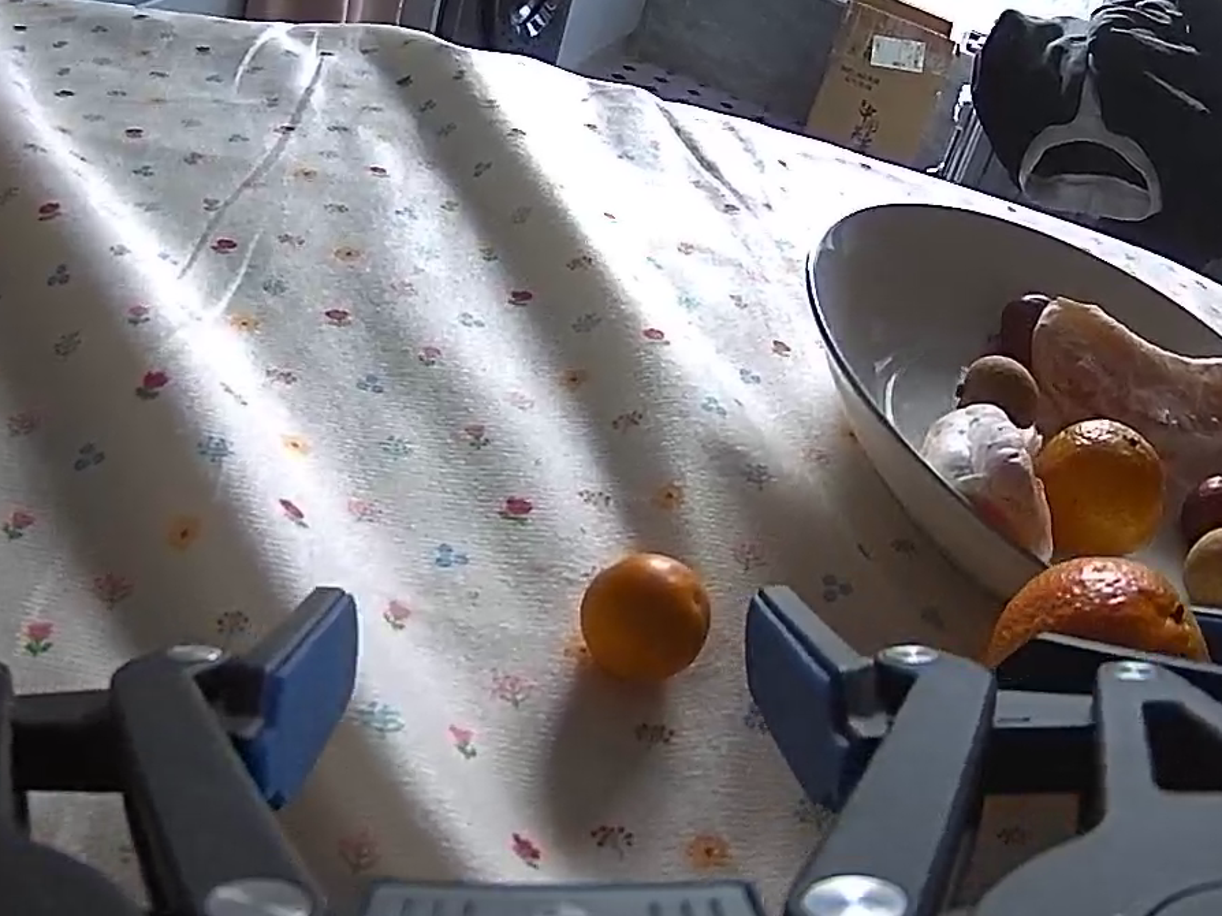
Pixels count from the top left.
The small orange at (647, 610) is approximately 0.025 meters in width.
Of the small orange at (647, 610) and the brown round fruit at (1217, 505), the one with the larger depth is the brown round fruit.
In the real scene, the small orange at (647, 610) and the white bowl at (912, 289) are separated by 0.178 meters, point to point.
